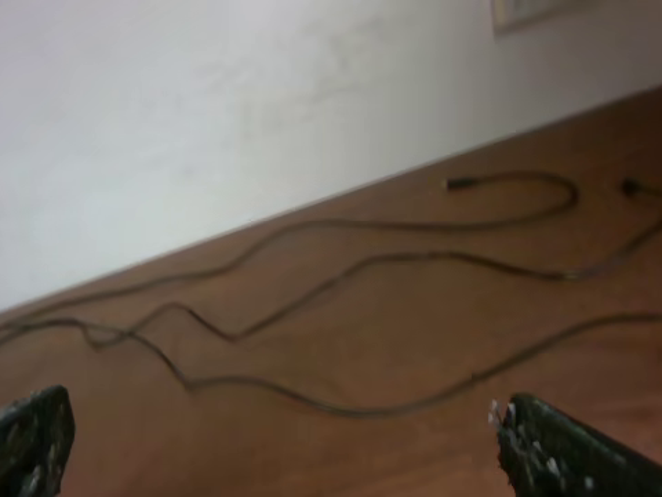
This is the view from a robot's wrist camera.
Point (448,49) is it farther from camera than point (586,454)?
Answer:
yes
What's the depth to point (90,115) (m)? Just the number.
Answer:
0.510
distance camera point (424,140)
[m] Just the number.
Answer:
0.604
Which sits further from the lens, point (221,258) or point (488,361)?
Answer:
point (221,258)
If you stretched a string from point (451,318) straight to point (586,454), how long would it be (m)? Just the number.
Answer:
0.289
